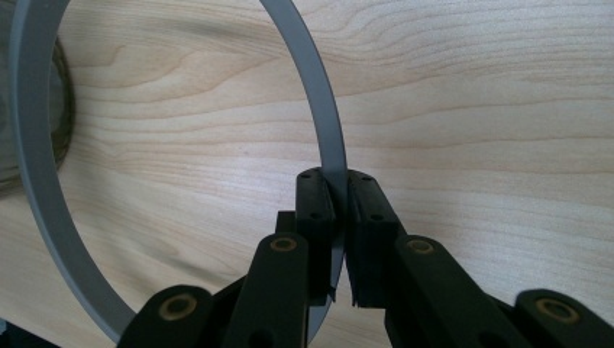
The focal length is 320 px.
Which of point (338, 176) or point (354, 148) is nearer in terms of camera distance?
point (338, 176)

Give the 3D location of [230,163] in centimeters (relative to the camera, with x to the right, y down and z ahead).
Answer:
(-4.5, -0.6, 19.1)

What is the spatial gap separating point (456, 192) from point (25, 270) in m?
0.36

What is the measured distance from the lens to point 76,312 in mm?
271

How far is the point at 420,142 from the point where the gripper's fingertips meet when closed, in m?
0.07

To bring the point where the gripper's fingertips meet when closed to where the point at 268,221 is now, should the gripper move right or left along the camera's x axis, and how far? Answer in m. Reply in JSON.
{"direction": "left", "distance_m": 0.031}

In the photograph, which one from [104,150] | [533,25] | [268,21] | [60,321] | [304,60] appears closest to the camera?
[304,60]

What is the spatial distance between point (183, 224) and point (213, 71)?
102mm

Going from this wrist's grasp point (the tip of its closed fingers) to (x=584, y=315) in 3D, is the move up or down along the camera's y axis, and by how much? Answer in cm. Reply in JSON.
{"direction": "down", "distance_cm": 1.7}

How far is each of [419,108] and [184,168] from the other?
14.5cm

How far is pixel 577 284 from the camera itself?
0.468 ft

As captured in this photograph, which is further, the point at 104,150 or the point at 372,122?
the point at 104,150

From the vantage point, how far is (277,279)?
60mm

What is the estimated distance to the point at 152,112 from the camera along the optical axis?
202mm

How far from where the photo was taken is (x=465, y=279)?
0.06m

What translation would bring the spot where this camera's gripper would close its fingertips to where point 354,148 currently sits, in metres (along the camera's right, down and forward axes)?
(0.016, -0.020, 0.052)

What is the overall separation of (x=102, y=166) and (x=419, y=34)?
0.736ft

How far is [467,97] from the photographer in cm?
14.3

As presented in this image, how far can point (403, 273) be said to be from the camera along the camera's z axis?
6.5 cm

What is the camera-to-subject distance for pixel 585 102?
12.9cm

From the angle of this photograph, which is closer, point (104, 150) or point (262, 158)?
point (262, 158)

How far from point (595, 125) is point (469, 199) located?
0.185 feet

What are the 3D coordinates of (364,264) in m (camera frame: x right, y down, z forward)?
(0.014, 0.022, 0.076)

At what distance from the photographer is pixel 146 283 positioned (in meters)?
0.24

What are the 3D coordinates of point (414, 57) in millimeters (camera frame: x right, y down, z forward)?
(51, -54, 146)

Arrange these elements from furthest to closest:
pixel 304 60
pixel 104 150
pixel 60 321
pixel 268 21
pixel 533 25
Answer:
pixel 60 321 > pixel 104 150 > pixel 268 21 > pixel 533 25 > pixel 304 60

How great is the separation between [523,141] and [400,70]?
63 millimetres
